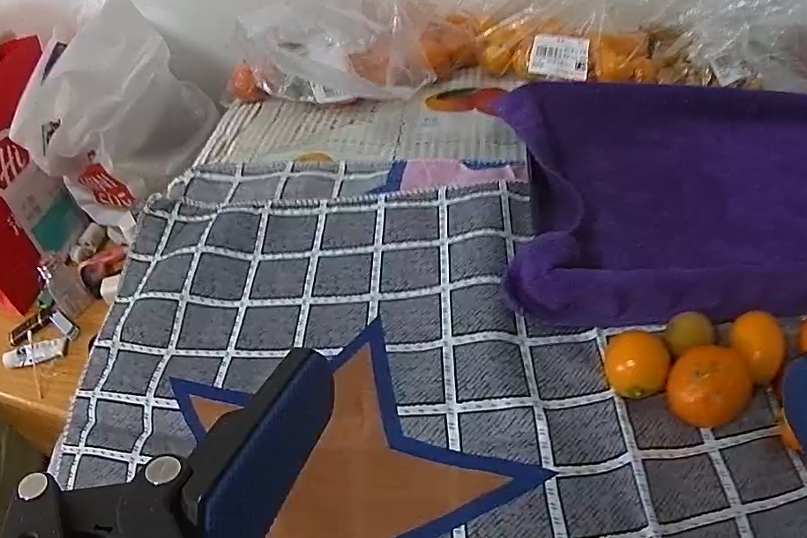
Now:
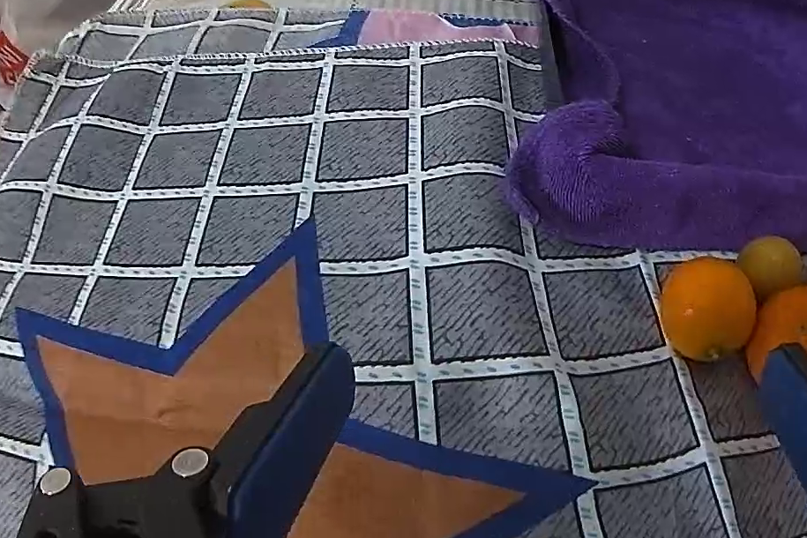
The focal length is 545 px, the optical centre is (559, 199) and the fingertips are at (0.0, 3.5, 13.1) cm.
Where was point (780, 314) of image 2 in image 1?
[684, 366]
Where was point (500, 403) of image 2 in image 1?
[499, 426]
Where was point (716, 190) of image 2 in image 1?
[642, 286]
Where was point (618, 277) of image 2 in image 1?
[581, 346]
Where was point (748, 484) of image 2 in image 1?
[663, 478]
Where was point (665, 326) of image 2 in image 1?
[609, 377]
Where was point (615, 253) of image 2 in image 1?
[579, 331]
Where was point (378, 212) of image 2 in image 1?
[422, 312]
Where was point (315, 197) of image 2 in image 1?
[379, 303]
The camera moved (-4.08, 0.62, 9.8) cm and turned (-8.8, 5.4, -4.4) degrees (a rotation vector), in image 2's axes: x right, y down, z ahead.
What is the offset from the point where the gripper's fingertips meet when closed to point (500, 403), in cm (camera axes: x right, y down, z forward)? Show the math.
Match in image 1: (499, 426)
Lens distortion: too large to triangulate
Depth by eye ~ 15.0 cm
Right of the camera ~ -1.7 cm
Down from the camera ~ 5.9 cm
Offset = (right, down, depth) - fingertips = (-1.7, 5.9, 15.0) - (0.0, 3.5, 13.1) = (-1.7, 2.4, 1.9) cm
Is that point where the fingertips would close? no
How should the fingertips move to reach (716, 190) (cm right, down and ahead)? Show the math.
Match in image 1: (642, 286)
Lens distortion: small
With the camera's turn undone = (642, 286) rotated by (8.8, -5.4, 4.4) degrees = (586, 205)
Shift in x = 586 - 716 = -130 px
Pixels from centre = 586 - 559 = 27 px
Depth = (focal length * move right - pixels from centre * move ahead) / shift = (545 * (-4.08) - 27 * 9.8) / (-130) = (-2223.6 - 264.6) / (-130) = -2488.2 / (-130) = 19.1 cm
Right of the camera ~ 5.7 cm
Down from the camera ~ -0.3 cm
Offset = (right, down, depth) - fingertips = (5.7, -0.3, 19.1) - (0.0, 3.5, 13.1) = (5.7, -3.8, 6.0) cm
Is that point where the fingertips would close? no
